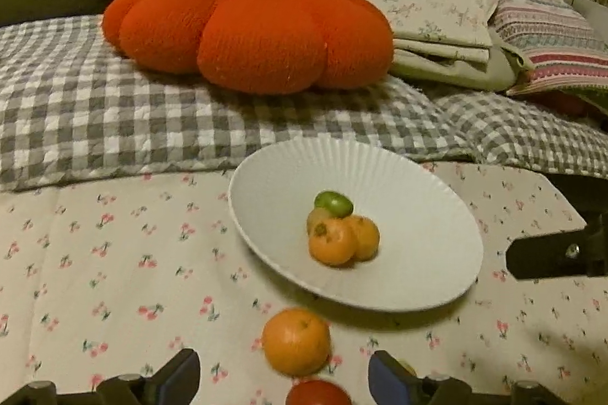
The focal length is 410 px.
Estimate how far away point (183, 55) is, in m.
0.36
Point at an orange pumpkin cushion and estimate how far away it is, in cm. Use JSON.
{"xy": [254, 36], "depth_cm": 35.0}
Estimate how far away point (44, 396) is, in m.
0.08
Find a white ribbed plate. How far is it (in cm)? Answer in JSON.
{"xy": [429, 257], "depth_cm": 33.2}
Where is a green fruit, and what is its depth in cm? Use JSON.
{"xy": [334, 203], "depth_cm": 34.8}
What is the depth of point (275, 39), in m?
0.36
